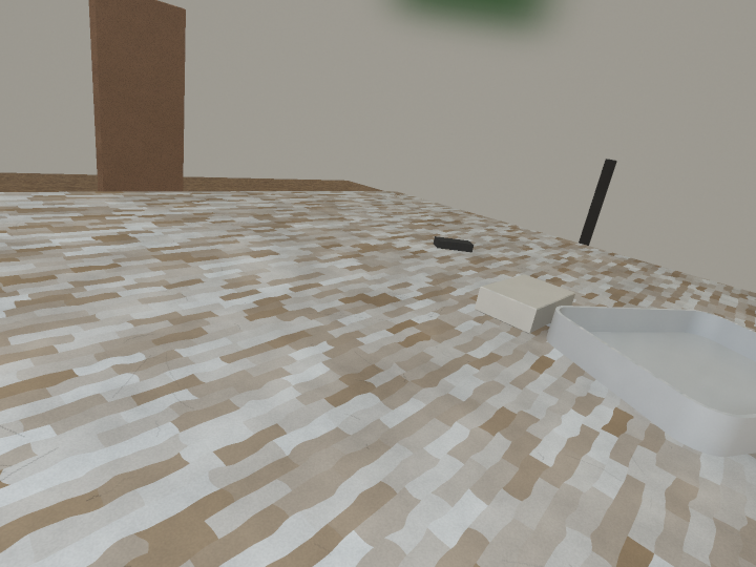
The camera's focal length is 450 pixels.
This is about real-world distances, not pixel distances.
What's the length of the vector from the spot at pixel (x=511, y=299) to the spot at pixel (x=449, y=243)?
0.217 metres
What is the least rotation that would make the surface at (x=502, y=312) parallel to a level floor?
90°
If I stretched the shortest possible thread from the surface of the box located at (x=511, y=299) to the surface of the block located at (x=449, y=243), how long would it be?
0.142 metres
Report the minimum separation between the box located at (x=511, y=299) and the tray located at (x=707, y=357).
0.009 metres
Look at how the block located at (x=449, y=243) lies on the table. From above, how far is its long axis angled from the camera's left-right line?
7°
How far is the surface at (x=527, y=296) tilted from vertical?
90°
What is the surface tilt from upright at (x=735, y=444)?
0°
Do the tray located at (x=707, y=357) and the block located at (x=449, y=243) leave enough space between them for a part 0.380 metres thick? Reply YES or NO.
NO
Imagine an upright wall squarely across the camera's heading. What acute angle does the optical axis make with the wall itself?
70°
